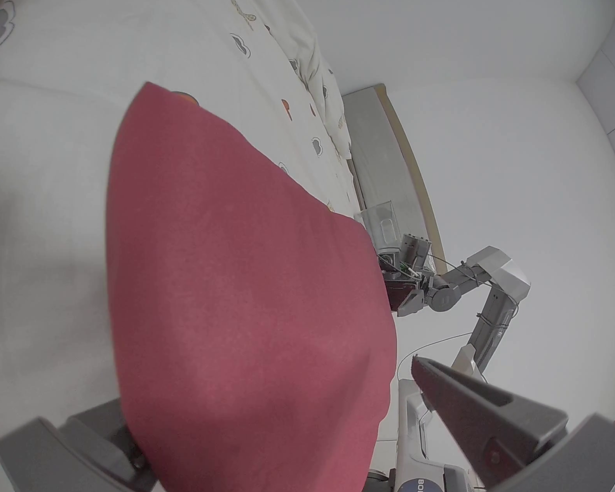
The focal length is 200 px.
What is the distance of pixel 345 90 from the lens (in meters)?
1.195

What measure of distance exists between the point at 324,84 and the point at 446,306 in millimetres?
703

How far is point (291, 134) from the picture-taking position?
285mm

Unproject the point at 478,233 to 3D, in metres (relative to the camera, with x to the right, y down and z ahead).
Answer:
(1.058, -0.094, 1.012)

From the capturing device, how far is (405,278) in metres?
0.297

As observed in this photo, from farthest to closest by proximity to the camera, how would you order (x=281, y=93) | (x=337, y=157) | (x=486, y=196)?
(x=486, y=196) → (x=337, y=157) → (x=281, y=93)

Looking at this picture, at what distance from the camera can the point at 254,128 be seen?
0.185m

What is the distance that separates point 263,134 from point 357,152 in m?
1.137

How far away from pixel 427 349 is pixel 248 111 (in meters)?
1.329

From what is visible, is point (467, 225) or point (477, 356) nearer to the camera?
point (477, 356)

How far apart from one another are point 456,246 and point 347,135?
2.996 feet

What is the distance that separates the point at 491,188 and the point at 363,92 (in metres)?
1.074

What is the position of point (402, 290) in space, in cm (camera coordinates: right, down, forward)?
(14.3, 6.6, 27.9)

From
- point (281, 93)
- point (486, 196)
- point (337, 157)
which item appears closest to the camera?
point (281, 93)

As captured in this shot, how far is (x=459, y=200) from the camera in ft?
3.493

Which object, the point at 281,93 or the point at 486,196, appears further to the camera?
the point at 486,196

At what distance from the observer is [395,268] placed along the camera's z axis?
31.4 centimetres

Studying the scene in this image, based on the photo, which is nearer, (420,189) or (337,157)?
(337,157)

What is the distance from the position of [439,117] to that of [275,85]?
1470mm

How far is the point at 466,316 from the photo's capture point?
3.034 feet

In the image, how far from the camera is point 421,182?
107.3 centimetres

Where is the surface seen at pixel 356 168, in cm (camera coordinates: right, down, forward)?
(29.7, -47.8, 117.4)

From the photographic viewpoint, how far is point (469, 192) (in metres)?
1.047
